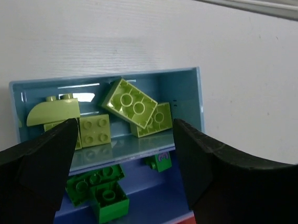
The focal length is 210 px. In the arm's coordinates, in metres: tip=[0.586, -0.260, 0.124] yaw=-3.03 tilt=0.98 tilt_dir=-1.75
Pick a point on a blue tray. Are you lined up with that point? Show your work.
Blue tray: at (172, 198)
Where the gripper would land if lowered straight down: (99, 118)
Error right in the picture: about 0.084 m
Error up in the picture: about -0.095 m
Picture right, in the arm's axes = (cos(yaw), sin(yaw)) = (cos(-3.03), sin(-3.03)) = (-0.994, -0.111)
Picture up, in the arm's axes = (-sin(yaw), cos(yaw)) = (0.111, -0.994)
Move = error right * picture right + error up * picture up = 0.084 * (-0.994, -0.111) + (-0.095) * (0.111, -0.994) = (-0.094, 0.085) m
Goal = tip + move = (0.586, -0.260) + (-0.094, 0.085) = (0.492, -0.175) m
Length of the move = sqrt((-0.094)^2 + 0.085^2) = 0.127 m
Lined up (within 0.02 m)? 0.127 >= 0.02, so no
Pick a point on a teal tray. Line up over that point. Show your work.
Teal tray: at (185, 93)
Where the gripper would land if lowered straight down: (99, 118)
Error right in the picture: about 0.085 m
Error up in the picture: about 0.026 m
Picture right, in the arm's axes = (cos(yaw), sin(yaw)) = (cos(-3.03), sin(-3.03)) = (-0.994, -0.111)
Picture up, in the arm's axes = (-sin(yaw), cos(yaw)) = (0.111, -0.994)
Move = error right * picture right + error up * picture up = 0.085 * (-0.994, -0.111) + 0.026 * (0.111, -0.994) = (-0.082, -0.035) m
Goal = tip + move = (0.586, -0.260) + (-0.082, -0.035) = (0.504, -0.295) m
Length of the move = sqrt((-0.082)^2 + (-0.035)^2) = 0.089 m
Lined up already (within 0.02 m)? 0.089 >= 0.02, so no
